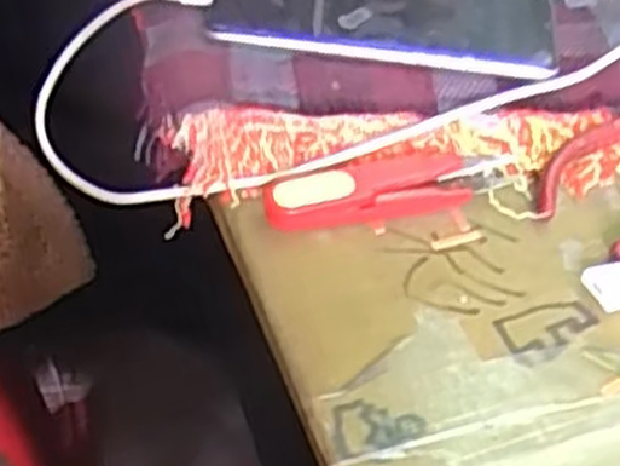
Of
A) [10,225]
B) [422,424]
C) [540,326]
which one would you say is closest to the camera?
[422,424]

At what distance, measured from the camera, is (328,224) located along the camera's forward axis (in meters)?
0.397

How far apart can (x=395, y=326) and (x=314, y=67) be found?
0.134 meters

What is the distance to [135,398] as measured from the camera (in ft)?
3.775

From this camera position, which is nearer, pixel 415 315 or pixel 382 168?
pixel 415 315

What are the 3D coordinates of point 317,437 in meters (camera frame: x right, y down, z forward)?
(0.002, 0.070, 0.330)

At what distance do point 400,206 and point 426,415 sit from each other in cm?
10.0

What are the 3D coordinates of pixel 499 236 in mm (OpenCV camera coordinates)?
(79, 1, 399)

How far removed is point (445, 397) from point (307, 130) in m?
0.139

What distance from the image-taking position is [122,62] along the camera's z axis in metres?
0.718

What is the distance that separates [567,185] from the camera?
41.6 centimetres

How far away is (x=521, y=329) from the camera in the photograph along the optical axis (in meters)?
0.364

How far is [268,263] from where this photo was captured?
15.20 inches

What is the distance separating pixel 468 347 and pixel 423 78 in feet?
0.450

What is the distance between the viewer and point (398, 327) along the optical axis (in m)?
0.360

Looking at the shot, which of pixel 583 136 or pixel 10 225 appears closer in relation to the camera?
pixel 583 136

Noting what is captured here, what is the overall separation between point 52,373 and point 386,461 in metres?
0.738

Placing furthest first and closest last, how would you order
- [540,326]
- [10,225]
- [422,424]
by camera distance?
[10,225], [540,326], [422,424]

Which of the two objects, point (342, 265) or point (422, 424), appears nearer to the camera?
point (422, 424)

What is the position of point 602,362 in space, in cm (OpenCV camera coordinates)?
(10.9, 4.8, 35.3)

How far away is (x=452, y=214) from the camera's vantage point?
40.1 centimetres

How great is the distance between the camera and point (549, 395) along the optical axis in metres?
0.342

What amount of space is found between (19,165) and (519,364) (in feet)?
1.315
